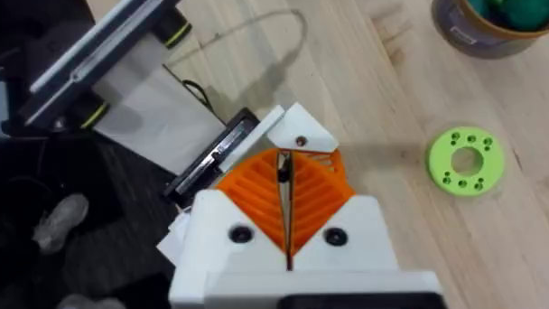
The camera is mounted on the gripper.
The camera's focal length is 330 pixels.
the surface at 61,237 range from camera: 57.2 inches
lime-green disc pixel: 466,161
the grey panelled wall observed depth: grey panelled wall not visible
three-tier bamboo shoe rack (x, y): no three-tier bamboo shoe rack visible
